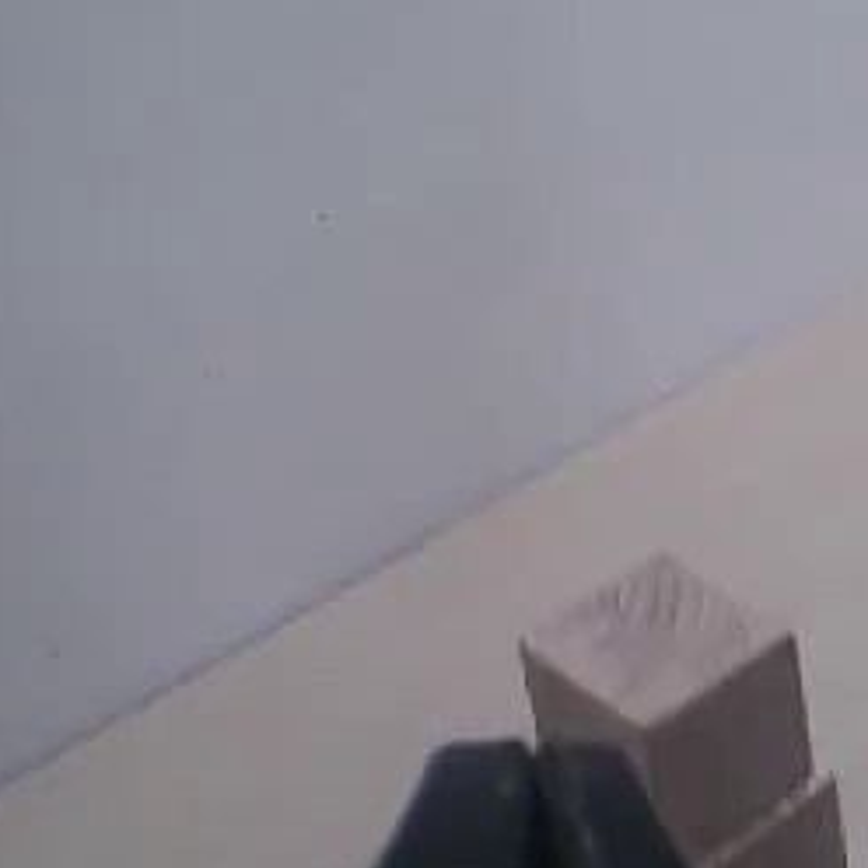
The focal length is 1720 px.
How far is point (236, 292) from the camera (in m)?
0.63
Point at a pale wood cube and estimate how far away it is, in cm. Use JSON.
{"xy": [656, 666], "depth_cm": 31.5}
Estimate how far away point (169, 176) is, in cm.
59.6
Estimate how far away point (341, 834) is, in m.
0.61
